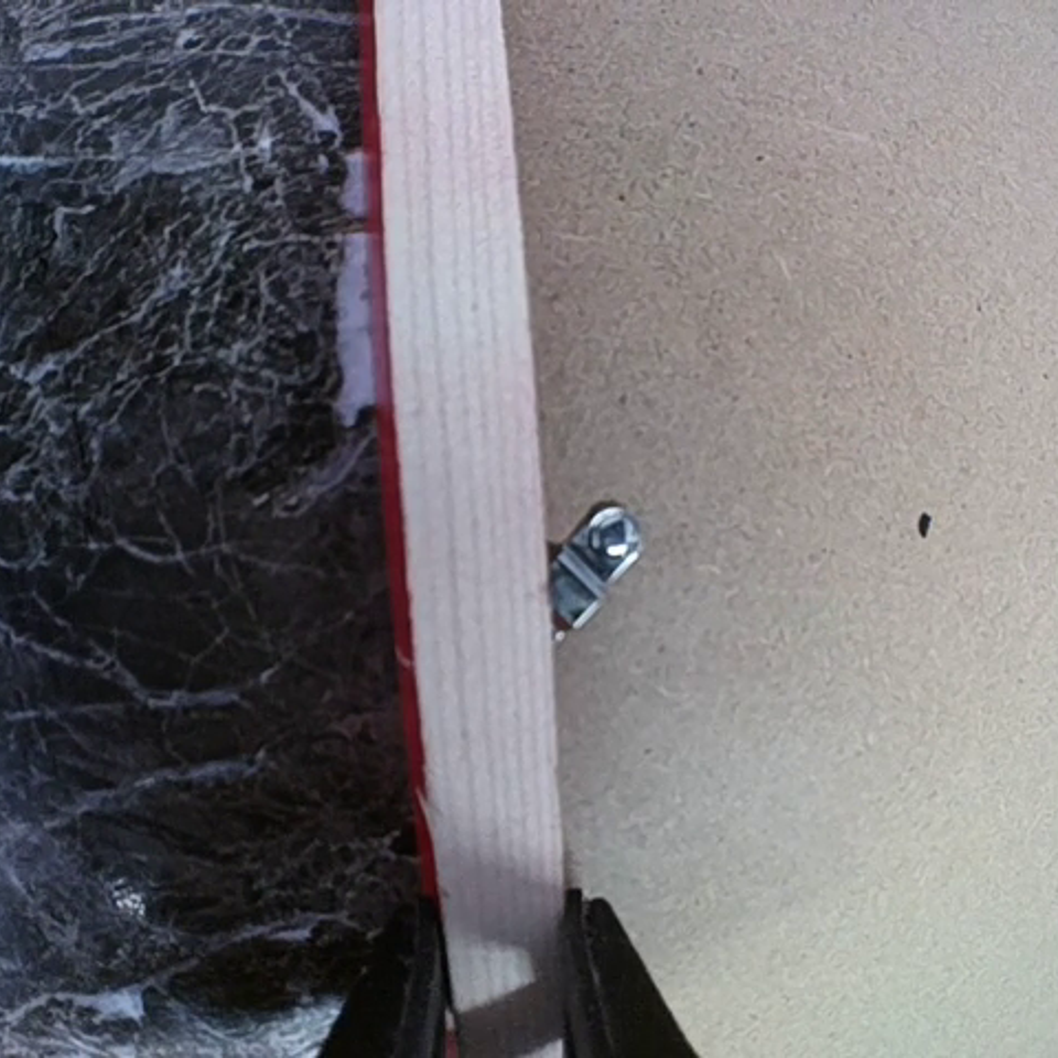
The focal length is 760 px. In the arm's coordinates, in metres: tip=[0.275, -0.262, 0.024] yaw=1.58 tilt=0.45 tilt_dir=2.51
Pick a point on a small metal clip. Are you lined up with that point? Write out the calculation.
Small metal clip: at (600, 552)
Spot straight below the gripper: (503, 932)
Error right in the image ~ 0.013 m
Error up in the image ~ 0.051 m
Image right, in the arm's axes = (cos(yaw), sin(yaw)) = (cos(1.58), sin(1.58)) = (-0.009, 1.000)
Image up, in the arm's axes = (-sin(yaw), cos(yaw)) = (-1.000, -0.009)
Move = error right * image right + error up * image up = 0.013 * (-0.009, 1.000) + 0.051 * (-1.000, -0.009) = (-0.051, 0.013) m
New position = tip + move = (0.275, -0.262) + (-0.051, 0.013) = (0.224, -0.249) m
Distance to move = sqrt((-0.051)**2 + 0.013**2) = 0.053 m
Lined up (within 0.02 m)? 0.053 >= 0.02, so no
